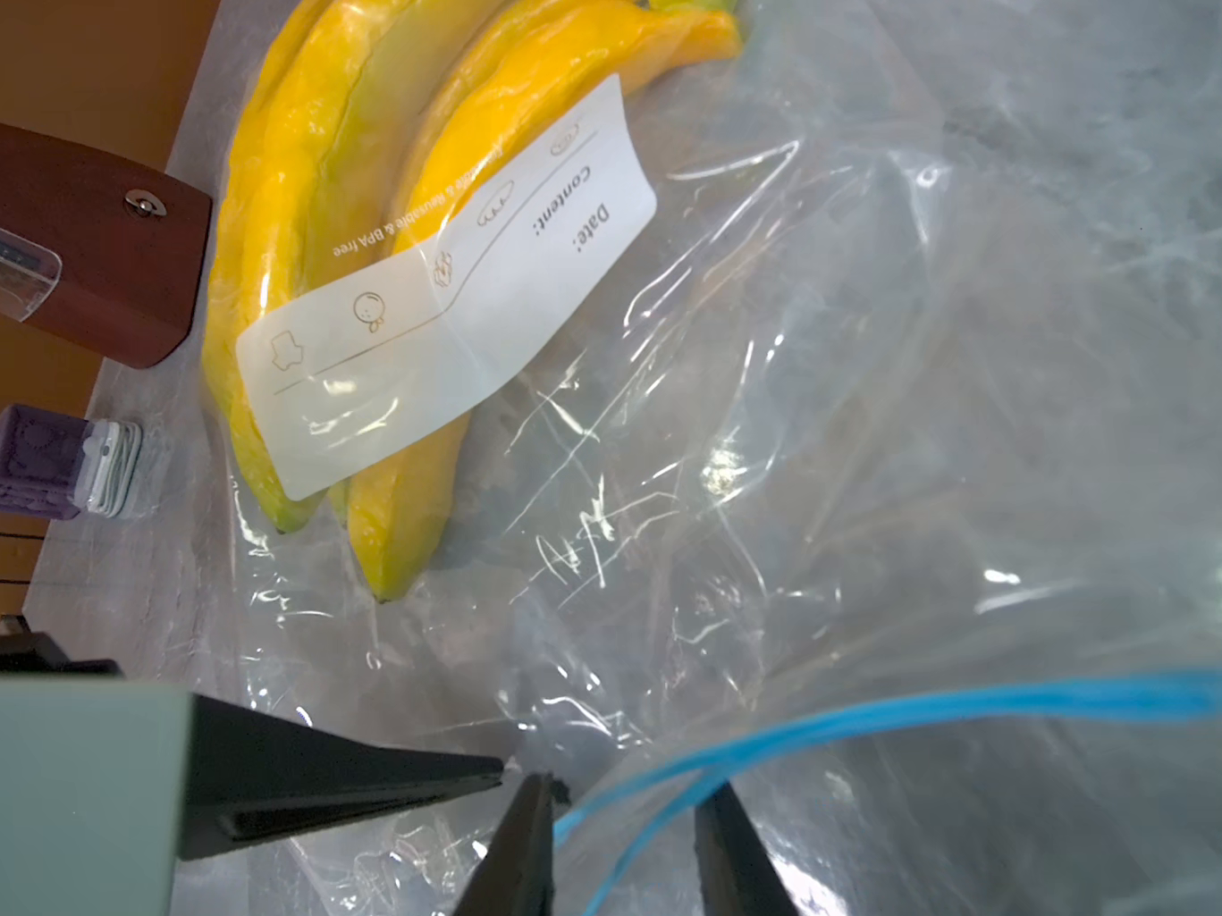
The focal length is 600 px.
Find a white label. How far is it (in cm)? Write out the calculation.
Position in the image: (384, 354)
Edge pixels: (262, 435), (642, 172)
Size in the image = √((642 − 262)² + (435 − 172)²) = 462 px
True size ≈ 11.8 cm
Depth = focal length × true size / size in the image = 600 × 11.8 / 462 = 15.3 cm
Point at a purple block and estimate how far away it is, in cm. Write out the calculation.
Position in the image: (32, 447)
Edge pixels: (22, 513), (38, 408)
Size in the image = √((38 − 22)² + (513 − 408)²) = 106 px
True size ≈ 7.0 cm
Depth = focal length × true size / size in the image = 600 × 7.0 / 106 = 39.6 cm
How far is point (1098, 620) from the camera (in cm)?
10.4
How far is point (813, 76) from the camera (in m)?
0.16
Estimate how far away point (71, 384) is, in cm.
51.8
